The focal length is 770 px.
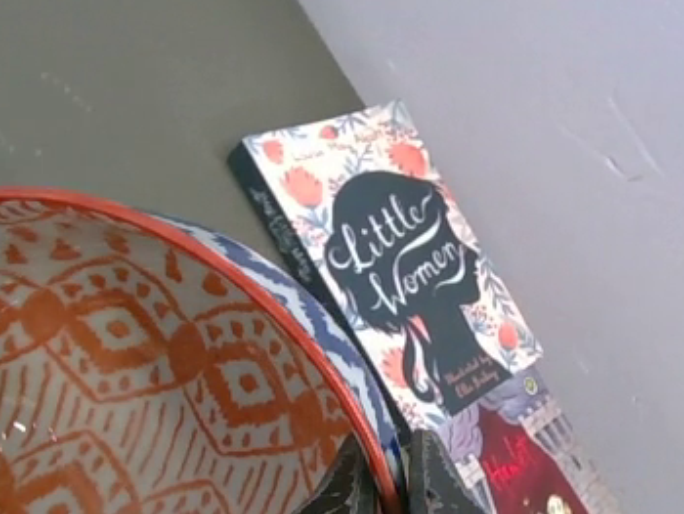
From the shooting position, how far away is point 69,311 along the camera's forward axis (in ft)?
0.531

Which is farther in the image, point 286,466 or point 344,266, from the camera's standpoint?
point 344,266

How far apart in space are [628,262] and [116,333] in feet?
1.378

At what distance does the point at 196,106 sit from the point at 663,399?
0.366 metres

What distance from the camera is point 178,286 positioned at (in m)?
0.154

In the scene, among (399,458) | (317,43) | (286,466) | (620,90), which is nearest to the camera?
(399,458)

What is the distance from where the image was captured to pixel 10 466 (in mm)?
165

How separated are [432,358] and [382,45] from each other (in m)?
0.262

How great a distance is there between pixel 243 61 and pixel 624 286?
29.5cm

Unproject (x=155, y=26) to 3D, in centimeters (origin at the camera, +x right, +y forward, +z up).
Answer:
(-11.1, 49.1, 13.8)

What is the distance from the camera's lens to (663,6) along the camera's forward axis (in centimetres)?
45.2

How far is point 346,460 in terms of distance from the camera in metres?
0.122

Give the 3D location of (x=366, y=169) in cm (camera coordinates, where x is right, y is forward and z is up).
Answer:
(1.6, 49.8, 5.5)

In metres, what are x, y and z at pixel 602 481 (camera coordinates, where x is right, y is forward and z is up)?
(0.180, 0.501, -0.154)

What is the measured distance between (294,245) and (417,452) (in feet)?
1.072

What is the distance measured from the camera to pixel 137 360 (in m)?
0.165

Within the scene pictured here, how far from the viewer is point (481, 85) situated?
21.53 inches

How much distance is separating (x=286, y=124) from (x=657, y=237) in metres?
0.253

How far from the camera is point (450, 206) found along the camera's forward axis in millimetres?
518

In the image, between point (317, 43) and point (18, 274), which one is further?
point (317, 43)

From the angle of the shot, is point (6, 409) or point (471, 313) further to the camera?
point (471, 313)

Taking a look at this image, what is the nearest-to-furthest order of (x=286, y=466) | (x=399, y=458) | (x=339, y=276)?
(x=399, y=458) < (x=286, y=466) < (x=339, y=276)

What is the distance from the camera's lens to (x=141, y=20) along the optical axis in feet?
1.601
